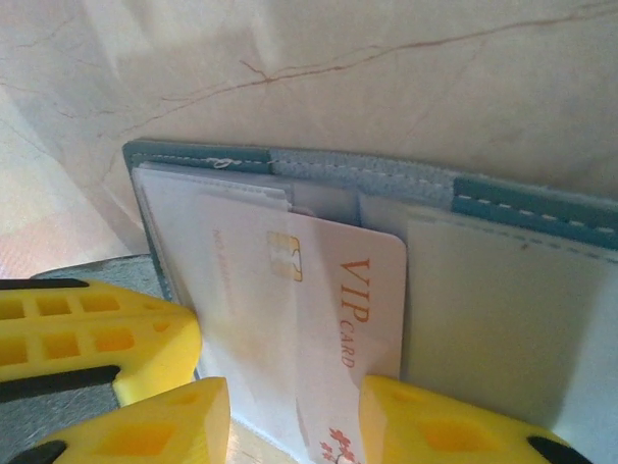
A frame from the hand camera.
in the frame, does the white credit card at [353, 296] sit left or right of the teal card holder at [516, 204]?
Left
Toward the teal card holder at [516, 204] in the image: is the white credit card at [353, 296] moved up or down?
Up
